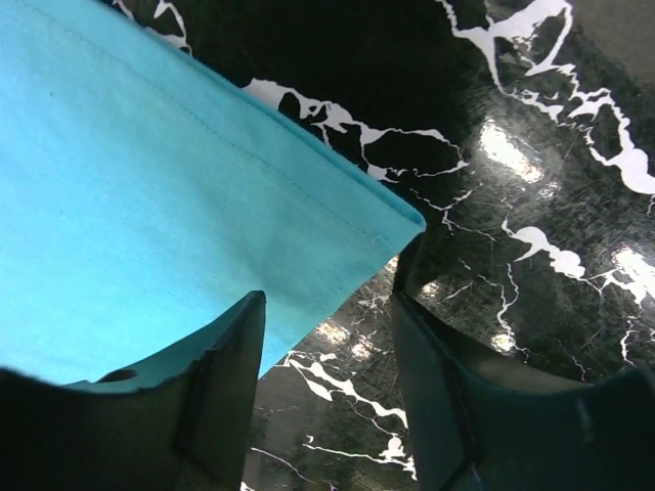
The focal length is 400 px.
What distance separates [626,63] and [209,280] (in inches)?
5.84

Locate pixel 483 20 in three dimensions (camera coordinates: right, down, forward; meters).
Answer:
(0.038, -0.058, 0.100)

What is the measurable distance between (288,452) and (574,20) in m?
0.22

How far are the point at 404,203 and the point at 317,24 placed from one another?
5.7 cm

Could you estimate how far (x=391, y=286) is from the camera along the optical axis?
0.15m

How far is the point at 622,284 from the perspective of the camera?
133 mm

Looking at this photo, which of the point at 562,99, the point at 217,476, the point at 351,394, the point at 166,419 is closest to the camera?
the point at 166,419

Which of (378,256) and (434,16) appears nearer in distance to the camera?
(434,16)

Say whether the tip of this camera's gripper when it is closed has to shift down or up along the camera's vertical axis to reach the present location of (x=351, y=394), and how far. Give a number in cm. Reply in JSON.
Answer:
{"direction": "down", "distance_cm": 4.7}

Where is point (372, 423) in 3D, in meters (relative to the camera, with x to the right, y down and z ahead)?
(0.019, 0.084, 0.192)

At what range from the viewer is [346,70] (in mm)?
111

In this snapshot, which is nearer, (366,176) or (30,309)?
(366,176)

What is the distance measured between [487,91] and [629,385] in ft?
0.31

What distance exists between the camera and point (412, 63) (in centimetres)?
10.8

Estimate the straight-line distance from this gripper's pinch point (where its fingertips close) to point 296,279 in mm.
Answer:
14

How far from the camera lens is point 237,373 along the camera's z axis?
0.10 meters

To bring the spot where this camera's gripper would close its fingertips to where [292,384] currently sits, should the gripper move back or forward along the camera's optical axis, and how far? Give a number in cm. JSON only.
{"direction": "forward", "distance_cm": 3.6}

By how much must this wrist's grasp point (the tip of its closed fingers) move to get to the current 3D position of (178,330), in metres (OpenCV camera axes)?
(-0.066, 0.016, 0.027)

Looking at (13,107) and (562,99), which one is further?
(13,107)

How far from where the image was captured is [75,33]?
116 mm

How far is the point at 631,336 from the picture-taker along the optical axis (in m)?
0.14

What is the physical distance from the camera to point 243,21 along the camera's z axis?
109 mm

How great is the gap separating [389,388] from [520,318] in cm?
6.4

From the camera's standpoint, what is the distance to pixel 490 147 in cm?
11.7

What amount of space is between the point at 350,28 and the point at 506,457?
10.3cm

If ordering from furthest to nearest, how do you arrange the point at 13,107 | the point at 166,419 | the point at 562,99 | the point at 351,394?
the point at 351,394
the point at 13,107
the point at 562,99
the point at 166,419

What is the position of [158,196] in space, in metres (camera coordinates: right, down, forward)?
(-0.061, -0.019, 0.141)
